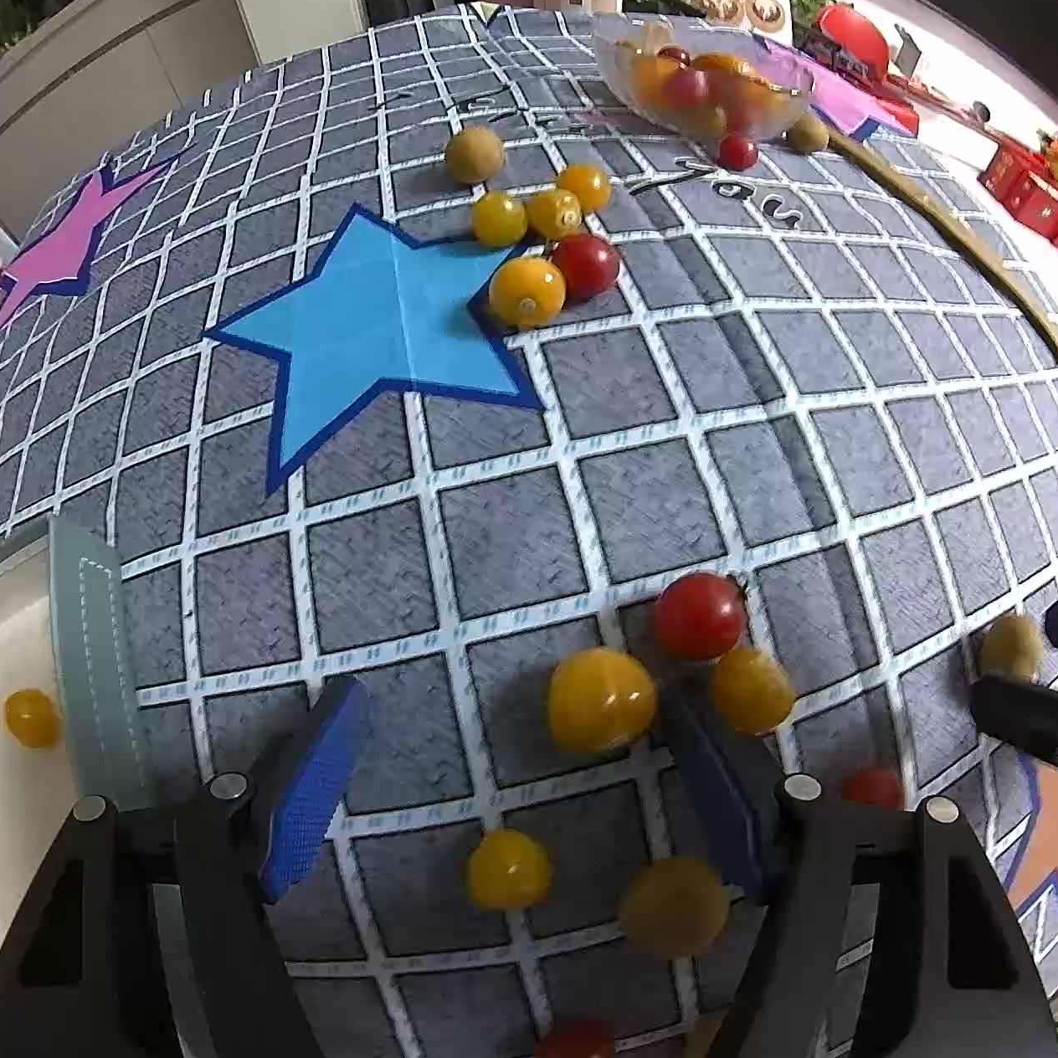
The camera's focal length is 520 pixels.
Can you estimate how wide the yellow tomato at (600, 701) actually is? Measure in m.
0.024 m
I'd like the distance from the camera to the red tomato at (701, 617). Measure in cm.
11.2 cm
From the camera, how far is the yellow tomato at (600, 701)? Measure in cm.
10.3 cm
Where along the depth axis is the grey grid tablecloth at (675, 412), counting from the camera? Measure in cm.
14.5 cm
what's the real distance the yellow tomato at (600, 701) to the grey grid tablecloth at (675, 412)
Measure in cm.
8.9 cm
